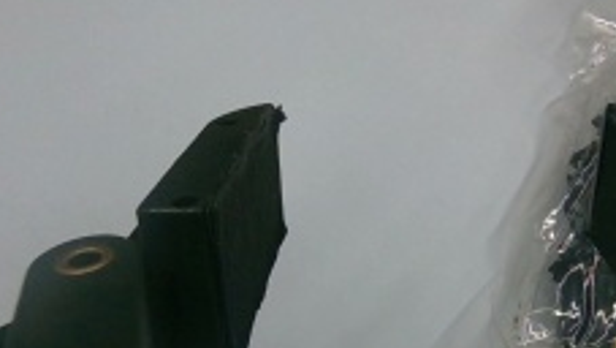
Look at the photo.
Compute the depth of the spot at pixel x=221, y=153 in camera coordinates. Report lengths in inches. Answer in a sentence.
From where the picture was taken, the spot at pixel x=221, y=153 is about 4 inches away.

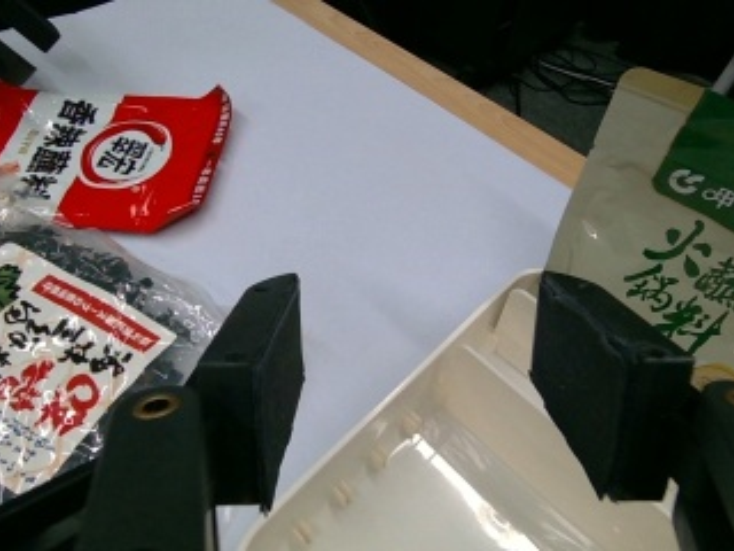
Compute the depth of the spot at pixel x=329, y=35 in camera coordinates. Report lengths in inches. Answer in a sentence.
From where the picture was taken, the spot at pixel x=329, y=35 is about 22 inches away.

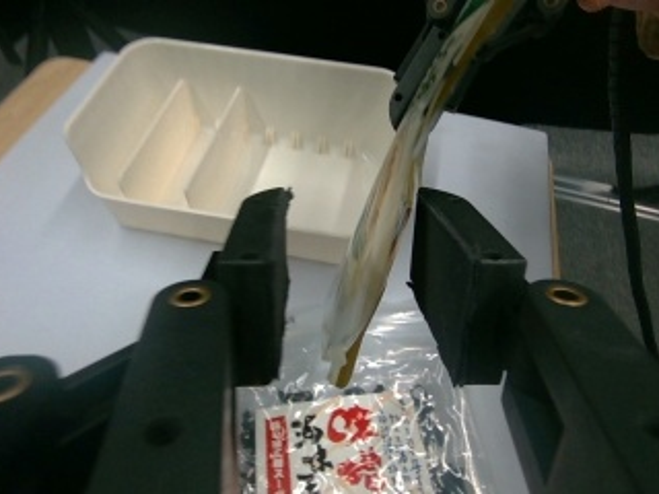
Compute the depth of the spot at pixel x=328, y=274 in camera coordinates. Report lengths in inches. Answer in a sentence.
From where the picture was taken, the spot at pixel x=328, y=274 is about 14 inches away.

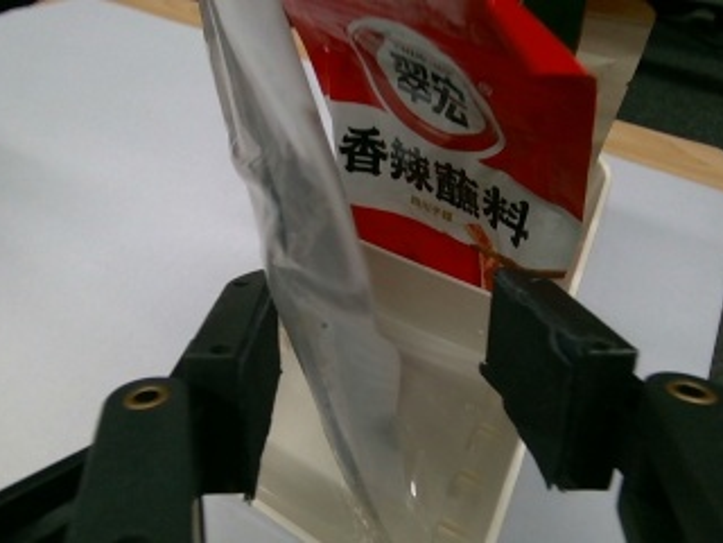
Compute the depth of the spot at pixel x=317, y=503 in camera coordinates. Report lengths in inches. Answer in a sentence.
From where the picture was taken, the spot at pixel x=317, y=503 is about 10 inches away.

